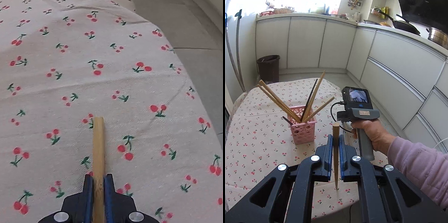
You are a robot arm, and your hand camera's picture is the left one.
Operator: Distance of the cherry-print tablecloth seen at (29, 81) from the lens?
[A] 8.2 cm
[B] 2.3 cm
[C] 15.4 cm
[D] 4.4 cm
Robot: C
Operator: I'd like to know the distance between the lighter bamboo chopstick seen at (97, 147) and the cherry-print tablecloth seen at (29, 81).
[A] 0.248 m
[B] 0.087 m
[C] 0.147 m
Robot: B
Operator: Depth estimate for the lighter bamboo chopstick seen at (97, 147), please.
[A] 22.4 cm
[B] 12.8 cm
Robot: B
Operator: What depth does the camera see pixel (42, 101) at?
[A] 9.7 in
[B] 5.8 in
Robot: B
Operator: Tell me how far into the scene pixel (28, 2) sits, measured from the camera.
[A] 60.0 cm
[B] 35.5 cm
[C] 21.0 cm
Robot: C
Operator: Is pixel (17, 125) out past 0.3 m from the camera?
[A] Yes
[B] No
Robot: B
